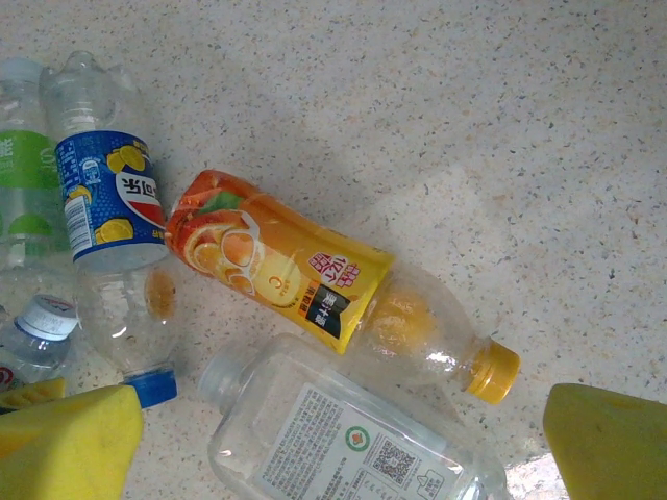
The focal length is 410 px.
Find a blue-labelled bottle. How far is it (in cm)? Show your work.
Location: (98, 119)
Endpoints: (85, 52), (147, 406)
Size in pixels = sqrt((147 - 85)^2 + (406 - 52)^2) = 359 px
True size: about 23.0 cm
Distance = focal length * true size / size in pixels = 410 * 23.0 / 359 = 26.3 cm
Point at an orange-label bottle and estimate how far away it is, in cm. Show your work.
Location: (318, 276)
Endpoints: (250, 296), (296, 213)
Size in pixels = sqrt((296 - 250)^2 + (296 - 213)^2) = 95 px
True size: about 5.2 cm
Distance = focal length * true size / size in pixels = 410 * 5.2 / 95 = 22.4 cm
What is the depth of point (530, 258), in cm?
24.6
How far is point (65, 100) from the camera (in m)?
0.26
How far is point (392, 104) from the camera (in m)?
0.28
